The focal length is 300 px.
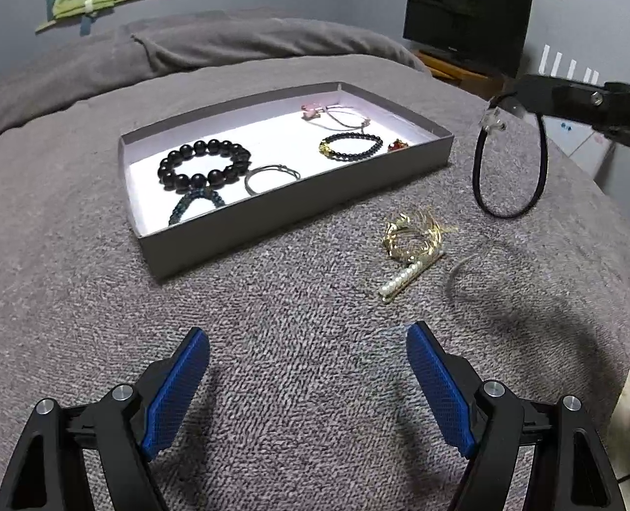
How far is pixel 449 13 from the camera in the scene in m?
1.01

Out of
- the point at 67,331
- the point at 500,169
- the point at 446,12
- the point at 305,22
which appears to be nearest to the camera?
the point at 67,331

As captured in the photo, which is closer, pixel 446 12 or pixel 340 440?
pixel 340 440

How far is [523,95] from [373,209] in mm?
142

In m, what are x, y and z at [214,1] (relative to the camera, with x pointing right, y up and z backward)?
(-0.714, 1.818, -1.506)

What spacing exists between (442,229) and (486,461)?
0.623 ft

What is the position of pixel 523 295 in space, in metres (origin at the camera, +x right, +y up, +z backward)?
(0.157, -0.031, -0.188)

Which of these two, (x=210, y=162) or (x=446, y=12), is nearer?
(x=210, y=162)

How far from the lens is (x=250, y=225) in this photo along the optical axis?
18.6 centimetres

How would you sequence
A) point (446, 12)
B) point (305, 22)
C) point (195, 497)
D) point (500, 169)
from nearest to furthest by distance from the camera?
point (195, 497) → point (500, 169) → point (305, 22) → point (446, 12)

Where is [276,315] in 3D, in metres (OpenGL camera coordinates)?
(-0.020, -0.032, -0.158)

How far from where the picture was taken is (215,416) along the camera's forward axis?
0.12 metres

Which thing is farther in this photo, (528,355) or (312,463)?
(528,355)

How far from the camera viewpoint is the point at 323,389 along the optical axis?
13.3 centimetres

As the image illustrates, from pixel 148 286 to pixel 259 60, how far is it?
68.4 centimetres

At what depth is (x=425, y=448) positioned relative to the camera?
11.7 centimetres

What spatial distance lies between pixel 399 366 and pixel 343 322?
0.04 metres

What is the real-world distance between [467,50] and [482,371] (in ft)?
4.93

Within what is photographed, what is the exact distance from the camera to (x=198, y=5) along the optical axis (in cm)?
147.2

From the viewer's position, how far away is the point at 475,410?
0.224 feet

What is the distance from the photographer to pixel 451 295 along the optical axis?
0.18 metres

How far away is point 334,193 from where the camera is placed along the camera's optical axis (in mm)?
214

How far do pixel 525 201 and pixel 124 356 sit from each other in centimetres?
36.7
